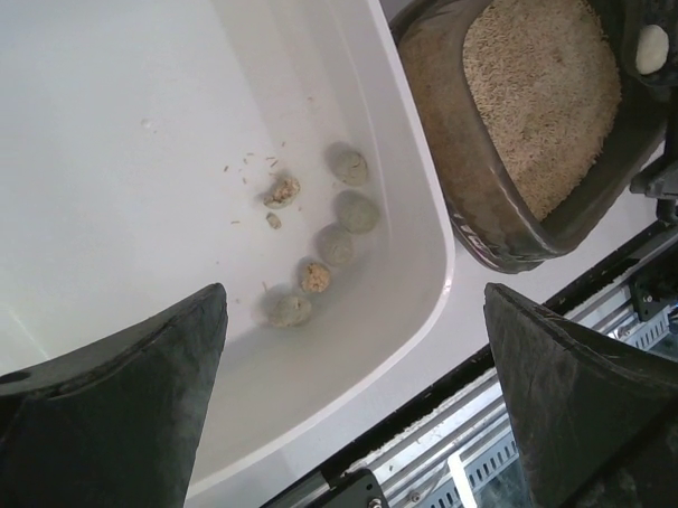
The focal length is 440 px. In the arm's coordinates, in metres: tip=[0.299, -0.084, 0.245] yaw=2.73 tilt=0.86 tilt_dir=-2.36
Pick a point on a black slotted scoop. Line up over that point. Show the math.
Black slotted scoop: pixel (675, 1)
Where the gripper would land: (249, 240)
Error right in the image ≈ 0.278 m
Error up in the image ≈ 0.170 m
Image right, in the arm's axes = (cos(yaw), sin(yaw)) = (cos(2.73), sin(2.73)) = (-0.916, 0.400)
Image up, in the arm's axes = (-sin(yaw), cos(yaw)) = (-0.400, -0.916)
Move = error right × image right + error up × image up = 0.278 × (-0.916, 0.400) + 0.170 × (-0.400, -0.916) = (-0.323, -0.045) m
Target = tip + move = (0.299, -0.084) + (-0.323, -0.045) = (-0.024, -0.129) m
Distance to move = √((-0.323)² + (-0.045)²) = 0.326 m
Lined up before moving (within 0.02 m)? 0.326 ≥ 0.02, so no
